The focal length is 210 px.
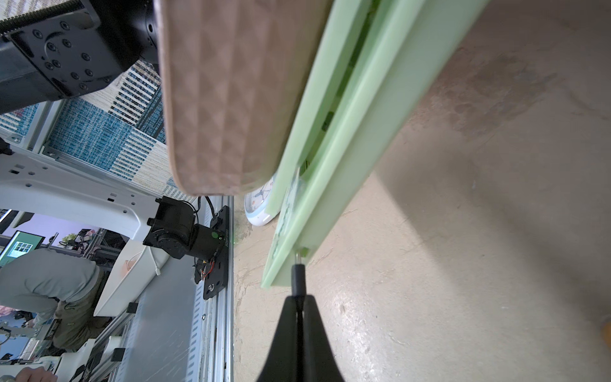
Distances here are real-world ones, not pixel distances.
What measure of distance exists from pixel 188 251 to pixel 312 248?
402 mm

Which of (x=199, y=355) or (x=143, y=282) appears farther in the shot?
(x=143, y=282)

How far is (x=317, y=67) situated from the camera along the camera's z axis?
60mm

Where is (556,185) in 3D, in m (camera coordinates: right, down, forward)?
(0.195, -0.003, 0.163)

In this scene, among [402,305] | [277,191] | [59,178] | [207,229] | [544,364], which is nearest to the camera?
[277,191]

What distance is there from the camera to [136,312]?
0.691 meters

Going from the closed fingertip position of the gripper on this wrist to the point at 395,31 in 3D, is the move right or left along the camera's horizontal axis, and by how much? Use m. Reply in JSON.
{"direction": "right", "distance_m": 0.021}

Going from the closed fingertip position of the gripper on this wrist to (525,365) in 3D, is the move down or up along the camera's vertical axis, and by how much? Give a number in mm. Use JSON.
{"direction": "down", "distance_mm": 56}

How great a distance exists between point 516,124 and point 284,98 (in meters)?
0.239

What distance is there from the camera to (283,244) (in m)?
0.102

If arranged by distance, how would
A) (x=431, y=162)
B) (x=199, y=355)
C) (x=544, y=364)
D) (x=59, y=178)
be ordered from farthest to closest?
(x=199, y=355), (x=59, y=178), (x=431, y=162), (x=544, y=364)

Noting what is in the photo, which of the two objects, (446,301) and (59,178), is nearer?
(446,301)

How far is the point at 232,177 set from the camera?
93mm

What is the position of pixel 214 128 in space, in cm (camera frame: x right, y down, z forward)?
(-3.0, -2.0, 7.5)

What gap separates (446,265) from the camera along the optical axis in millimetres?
190

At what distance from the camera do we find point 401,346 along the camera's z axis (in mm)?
188

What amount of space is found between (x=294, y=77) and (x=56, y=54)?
27.4 cm

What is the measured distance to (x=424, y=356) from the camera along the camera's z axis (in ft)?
0.574

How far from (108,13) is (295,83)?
254mm

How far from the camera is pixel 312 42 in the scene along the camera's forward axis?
6.3cm

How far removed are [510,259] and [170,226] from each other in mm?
469

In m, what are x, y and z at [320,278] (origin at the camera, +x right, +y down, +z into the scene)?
(0.024, 0.106, 0.275)

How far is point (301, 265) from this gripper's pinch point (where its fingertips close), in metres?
0.019

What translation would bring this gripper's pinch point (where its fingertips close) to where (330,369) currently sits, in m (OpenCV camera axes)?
(0.007, -0.004, -0.036)

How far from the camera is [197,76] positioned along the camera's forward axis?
0.204ft

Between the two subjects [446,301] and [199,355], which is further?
[199,355]

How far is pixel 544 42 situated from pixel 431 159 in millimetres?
138
